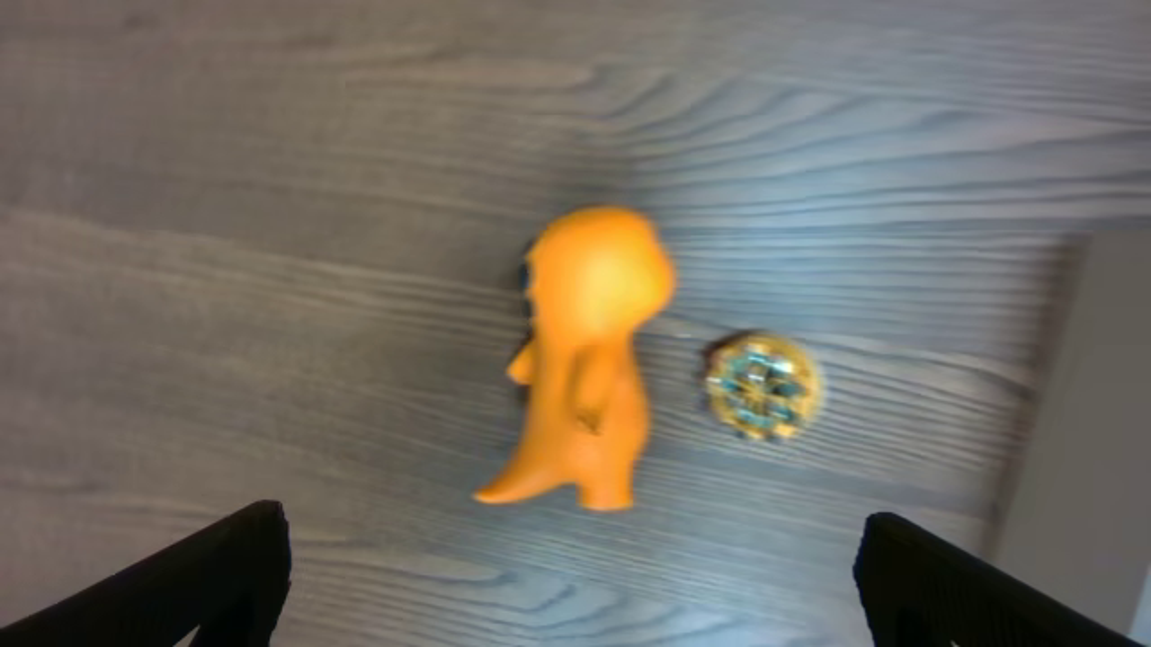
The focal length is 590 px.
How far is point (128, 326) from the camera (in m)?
0.350
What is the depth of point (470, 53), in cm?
30.9
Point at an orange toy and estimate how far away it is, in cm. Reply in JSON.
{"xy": [601, 286], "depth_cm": 25.4}
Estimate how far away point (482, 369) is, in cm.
32.6
